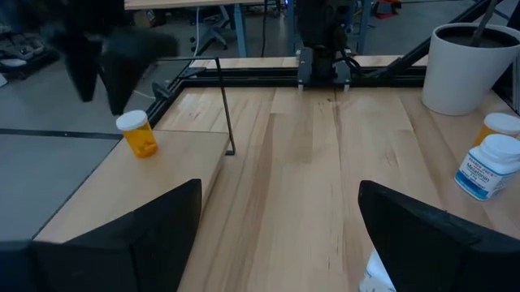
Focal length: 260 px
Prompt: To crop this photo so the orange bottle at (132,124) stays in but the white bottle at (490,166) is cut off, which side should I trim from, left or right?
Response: Right.

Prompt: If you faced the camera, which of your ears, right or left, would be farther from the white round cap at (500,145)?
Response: Right.

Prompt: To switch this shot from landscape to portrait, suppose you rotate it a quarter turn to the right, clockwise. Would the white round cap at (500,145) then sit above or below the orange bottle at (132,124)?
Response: Below.

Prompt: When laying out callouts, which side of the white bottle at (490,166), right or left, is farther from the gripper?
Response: Right.

